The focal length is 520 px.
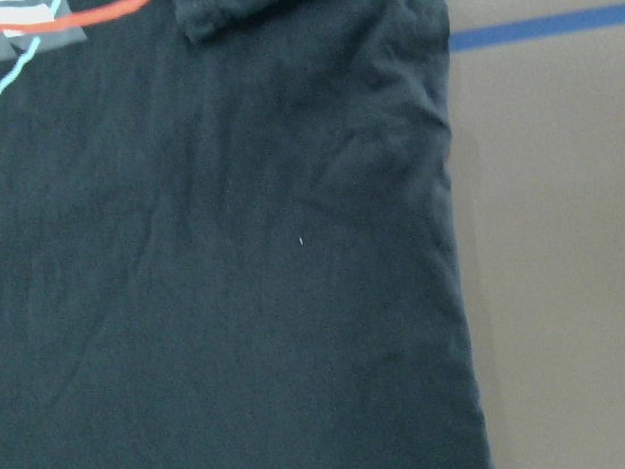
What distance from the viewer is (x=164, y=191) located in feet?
1.014

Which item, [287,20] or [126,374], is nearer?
[287,20]

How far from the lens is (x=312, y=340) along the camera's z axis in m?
0.288

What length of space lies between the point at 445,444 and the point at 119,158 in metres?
0.246

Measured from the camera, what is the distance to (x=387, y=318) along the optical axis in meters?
0.278

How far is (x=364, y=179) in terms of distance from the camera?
0.276 meters

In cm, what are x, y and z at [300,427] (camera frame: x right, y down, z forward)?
(-0.7, 10.8, 29.1)

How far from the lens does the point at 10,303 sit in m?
0.341

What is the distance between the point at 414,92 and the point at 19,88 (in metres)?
0.245

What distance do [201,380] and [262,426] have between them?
1.75 inches

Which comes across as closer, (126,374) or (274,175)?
(274,175)

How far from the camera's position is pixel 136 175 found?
0.313 metres

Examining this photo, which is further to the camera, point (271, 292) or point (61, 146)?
point (61, 146)

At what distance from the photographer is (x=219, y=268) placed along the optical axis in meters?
0.302

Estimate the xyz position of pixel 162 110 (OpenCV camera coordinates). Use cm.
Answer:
(-8.7, -7.2, 30.8)

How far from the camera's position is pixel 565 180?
25.3 cm

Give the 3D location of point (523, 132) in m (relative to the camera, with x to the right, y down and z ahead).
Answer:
(0.105, -0.050, 0.257)

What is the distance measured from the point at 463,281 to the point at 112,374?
0.707 feet

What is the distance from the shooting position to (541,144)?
0.255 m

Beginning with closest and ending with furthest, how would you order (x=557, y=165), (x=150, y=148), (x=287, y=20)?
1. (x=557, y=165)
2. (x=287, y=20)
3. (x=150, y=148)

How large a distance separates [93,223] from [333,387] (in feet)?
0.574

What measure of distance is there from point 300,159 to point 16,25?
0.672 ft

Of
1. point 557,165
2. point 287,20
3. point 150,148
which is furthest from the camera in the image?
point 150,148
